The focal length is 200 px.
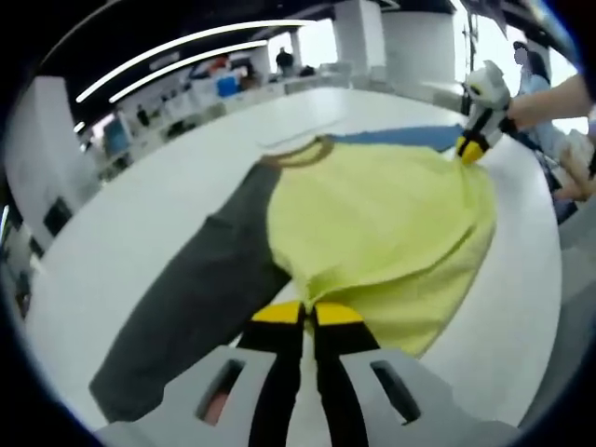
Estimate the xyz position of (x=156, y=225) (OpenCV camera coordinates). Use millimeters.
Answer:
(-234, 12, 247)

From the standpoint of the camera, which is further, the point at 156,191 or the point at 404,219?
the point at 156,191

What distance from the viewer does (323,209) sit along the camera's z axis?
8.48 inches

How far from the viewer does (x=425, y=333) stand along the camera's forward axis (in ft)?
0.35

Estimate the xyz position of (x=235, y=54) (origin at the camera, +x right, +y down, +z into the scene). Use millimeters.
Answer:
(-2121, -4902, 4124)

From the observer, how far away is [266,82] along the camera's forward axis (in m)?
2.07

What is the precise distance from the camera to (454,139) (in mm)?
344

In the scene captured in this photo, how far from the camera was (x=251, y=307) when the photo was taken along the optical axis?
147mm

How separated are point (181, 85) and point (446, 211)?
6.89 metres

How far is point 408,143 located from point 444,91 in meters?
2.02

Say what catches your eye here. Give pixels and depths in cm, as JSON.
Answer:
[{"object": "white round table", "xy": [141, 214], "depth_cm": 28.1}, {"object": "blue sleeve", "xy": [400, 137], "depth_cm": 35.3}, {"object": "brown ribbed collar", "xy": [301, 155], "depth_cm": 32.6}, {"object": "shirt", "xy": [383, 232], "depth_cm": 17.7}]

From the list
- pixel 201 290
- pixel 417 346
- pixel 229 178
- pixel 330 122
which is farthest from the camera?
pixel 330 122

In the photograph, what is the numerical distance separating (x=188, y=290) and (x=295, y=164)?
0.763 ft

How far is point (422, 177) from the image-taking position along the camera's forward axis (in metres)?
0.24

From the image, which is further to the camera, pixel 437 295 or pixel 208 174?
pixel 208 174

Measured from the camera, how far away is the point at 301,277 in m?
0.15

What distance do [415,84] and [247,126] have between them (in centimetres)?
474.7

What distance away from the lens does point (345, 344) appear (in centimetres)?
6.6
